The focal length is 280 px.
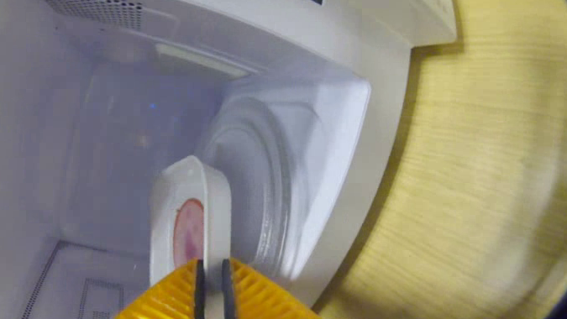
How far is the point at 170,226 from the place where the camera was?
178 mm

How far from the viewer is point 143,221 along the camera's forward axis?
35.0 cm

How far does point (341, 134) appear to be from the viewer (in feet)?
0.44

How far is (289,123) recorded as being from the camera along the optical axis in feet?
0.57

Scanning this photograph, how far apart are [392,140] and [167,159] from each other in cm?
29.7

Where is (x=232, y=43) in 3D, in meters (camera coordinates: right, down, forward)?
(-0.023, -0.067, 0.123)

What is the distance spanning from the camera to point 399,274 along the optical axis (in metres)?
0.13

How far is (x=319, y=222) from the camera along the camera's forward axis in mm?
133

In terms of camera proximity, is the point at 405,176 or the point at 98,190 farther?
the point at 98,190

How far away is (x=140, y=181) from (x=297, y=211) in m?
0.28

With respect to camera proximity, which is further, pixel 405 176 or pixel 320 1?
pixel 405 176

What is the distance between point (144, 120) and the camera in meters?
0.31

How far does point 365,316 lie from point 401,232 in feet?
0.19

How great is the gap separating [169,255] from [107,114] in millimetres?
236

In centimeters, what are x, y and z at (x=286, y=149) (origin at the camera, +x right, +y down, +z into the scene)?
(0.2, -0.7, 17.2)

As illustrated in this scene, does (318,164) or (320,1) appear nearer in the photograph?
(320,1)

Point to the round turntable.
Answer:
(259, 174)

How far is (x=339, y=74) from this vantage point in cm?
13.0
